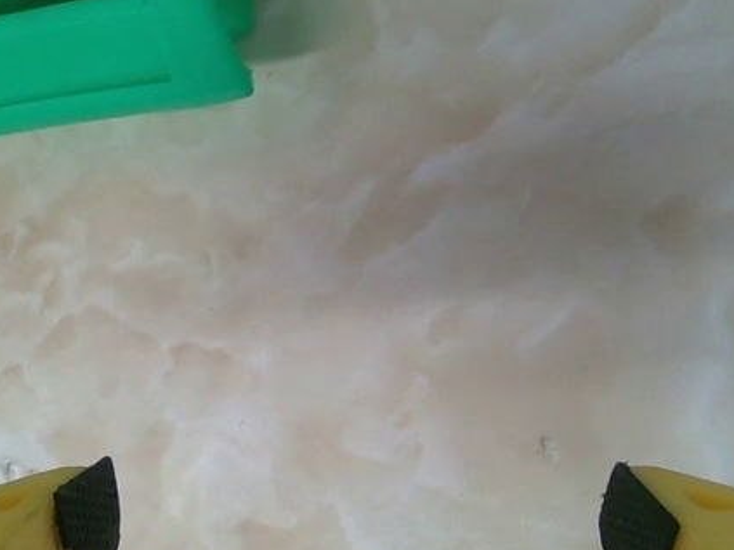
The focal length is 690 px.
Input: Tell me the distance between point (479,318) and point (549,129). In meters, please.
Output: 0.047 meters
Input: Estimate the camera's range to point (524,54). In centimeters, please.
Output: 16.1 centimeters
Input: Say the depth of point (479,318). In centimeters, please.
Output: 16.3 centimeters
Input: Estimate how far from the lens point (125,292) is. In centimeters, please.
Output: 19.2 centimeters
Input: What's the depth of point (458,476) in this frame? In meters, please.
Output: 0.165 meters
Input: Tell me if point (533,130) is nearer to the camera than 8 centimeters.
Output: no
